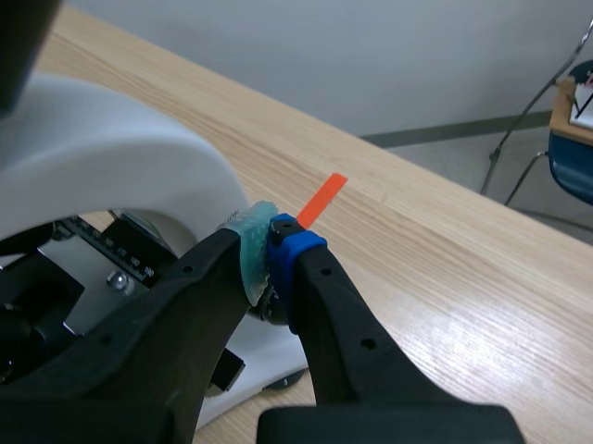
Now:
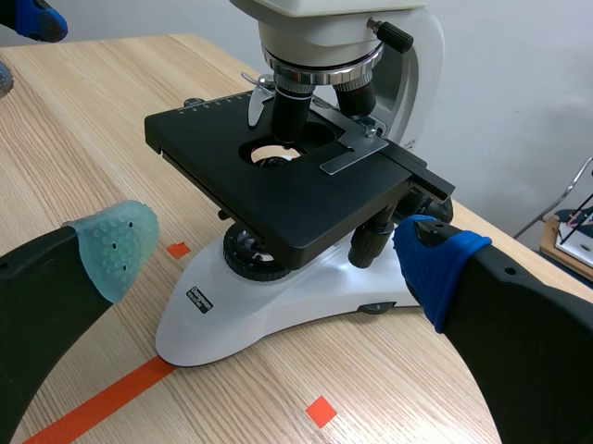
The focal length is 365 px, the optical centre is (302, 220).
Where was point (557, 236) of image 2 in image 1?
[572, 107]
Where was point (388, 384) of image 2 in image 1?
out of view
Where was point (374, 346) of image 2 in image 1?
hidden
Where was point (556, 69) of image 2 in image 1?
out of view
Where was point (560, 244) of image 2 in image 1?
[575, 118]
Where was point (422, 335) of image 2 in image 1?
hidden
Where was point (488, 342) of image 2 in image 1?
on the gripper
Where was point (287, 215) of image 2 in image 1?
out of view
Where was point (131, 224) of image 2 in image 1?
moved
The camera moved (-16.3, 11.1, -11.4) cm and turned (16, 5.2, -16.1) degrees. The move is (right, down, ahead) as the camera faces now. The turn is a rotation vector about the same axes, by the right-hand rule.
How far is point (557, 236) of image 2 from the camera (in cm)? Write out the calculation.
Same point in image 1: (572, 107)
Lens distortion: small
Corrected for the turn = (572, 107) rotated by (-16, -5.2, 16.1) degrees = (525, 282)
Parallax in y = 282 - 236 = 46 px
Pixels from centre = 282 - 220 = 62 px
Depth = (focal length * move down - pixels from centre * move ahead) / parallax = (365 * 11.1 - 62 * (-11.4)) / 46 = (4051.5 - (-706.8)) / 46 = 4758.3 / 46 = 103.4 cm
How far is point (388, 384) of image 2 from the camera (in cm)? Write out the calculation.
Same point in image 1: out of view, so can't triangulate
Estimated depth: about 32.9 cm
